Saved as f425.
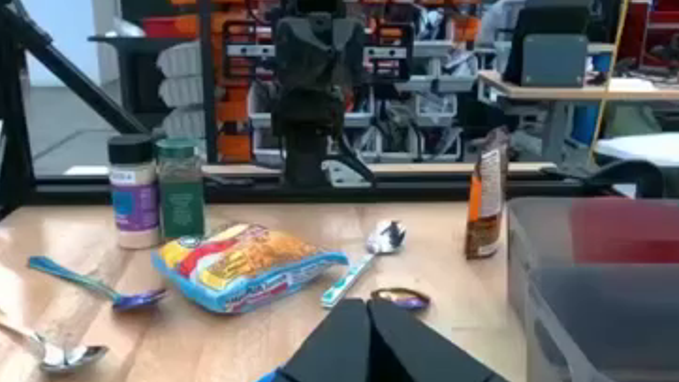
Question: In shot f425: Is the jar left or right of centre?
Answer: left

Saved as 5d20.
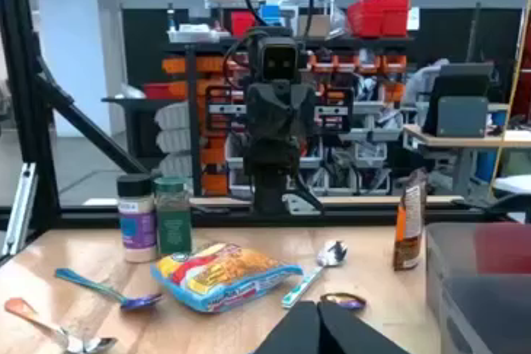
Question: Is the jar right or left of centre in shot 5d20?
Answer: left

